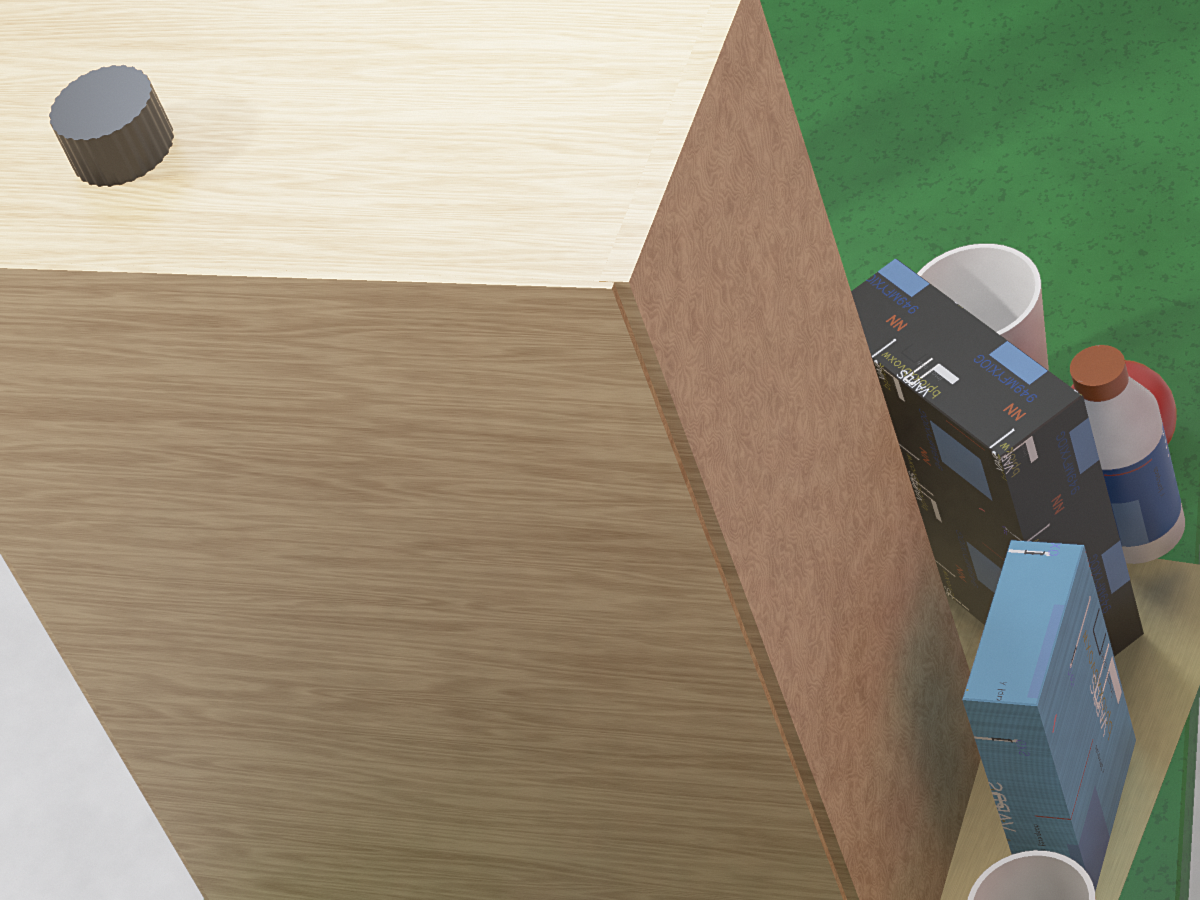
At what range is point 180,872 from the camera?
2.96 meters

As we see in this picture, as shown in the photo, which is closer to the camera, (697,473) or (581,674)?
(697,473)

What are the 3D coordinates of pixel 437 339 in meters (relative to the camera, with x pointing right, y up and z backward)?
(-0.070, 0.047, -1.582)

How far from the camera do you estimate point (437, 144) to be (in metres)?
1.61

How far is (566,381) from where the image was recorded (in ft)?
5.17

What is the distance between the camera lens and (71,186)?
65.40 inches

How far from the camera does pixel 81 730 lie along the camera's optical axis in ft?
10.14

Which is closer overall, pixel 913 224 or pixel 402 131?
pixel 402 131

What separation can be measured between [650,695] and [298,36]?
0.35 m

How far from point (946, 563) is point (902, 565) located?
0.647 ft

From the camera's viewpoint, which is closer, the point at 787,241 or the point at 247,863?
the point at 787,241

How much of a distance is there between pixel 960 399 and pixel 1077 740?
0.19 metres

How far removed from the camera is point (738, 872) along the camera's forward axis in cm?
183.9

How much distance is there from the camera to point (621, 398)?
157.5 centimetres

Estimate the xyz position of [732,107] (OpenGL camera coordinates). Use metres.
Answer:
(0.058, 0.151, -1.619)

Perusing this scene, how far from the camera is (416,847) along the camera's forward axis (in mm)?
1914

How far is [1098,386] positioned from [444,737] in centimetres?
42.1

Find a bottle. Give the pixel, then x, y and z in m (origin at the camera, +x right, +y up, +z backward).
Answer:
(1130, 454), at (0.289, -0.002, -2.010)
